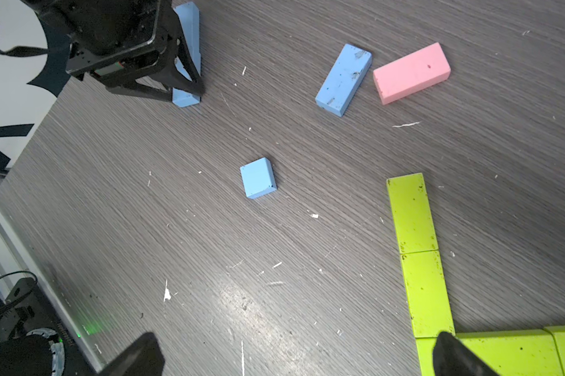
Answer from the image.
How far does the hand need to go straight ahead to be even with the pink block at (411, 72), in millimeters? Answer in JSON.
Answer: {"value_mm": 204}
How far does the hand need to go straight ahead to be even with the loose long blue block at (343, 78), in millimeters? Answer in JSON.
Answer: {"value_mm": 220}
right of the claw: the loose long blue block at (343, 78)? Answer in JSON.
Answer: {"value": true}
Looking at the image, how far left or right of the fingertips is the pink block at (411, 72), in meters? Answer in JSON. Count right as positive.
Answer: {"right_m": 0.095}
